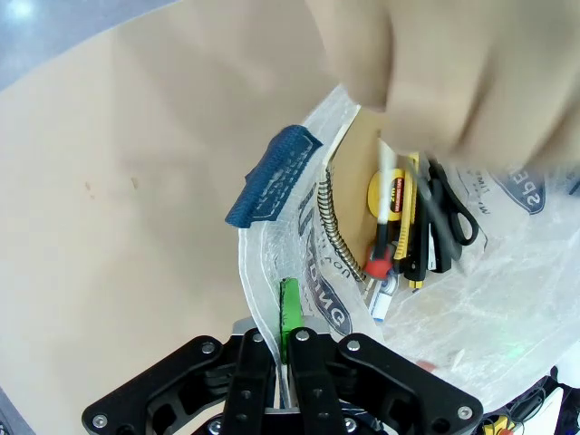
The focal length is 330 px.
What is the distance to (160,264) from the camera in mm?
350

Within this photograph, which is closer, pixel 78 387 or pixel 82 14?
pixel 82 14

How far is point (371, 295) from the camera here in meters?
0.37

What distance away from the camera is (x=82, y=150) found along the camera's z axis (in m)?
0.32

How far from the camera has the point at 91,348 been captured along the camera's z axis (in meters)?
0.34

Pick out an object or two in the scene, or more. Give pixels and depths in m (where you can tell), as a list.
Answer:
- navy woven handle (273,176)
- brown spiral-bound notebook (350,208)
- red-tipped pen (385,244): 0.358 m

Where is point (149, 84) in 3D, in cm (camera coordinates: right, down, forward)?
(-15.7, -15.4, 32.2)

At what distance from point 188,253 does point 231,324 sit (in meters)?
0.10

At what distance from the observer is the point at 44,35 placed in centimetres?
28.2

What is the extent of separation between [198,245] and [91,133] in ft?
0.59

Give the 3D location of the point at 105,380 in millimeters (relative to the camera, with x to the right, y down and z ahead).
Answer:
(-244, 209, 352)

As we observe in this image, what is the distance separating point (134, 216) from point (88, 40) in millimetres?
226

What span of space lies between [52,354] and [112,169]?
0.27 meters

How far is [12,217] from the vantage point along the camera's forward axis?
1.001 feet

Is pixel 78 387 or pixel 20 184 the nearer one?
pixel 20 184

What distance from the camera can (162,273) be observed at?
35.1 centimetres

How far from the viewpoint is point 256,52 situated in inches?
13.36
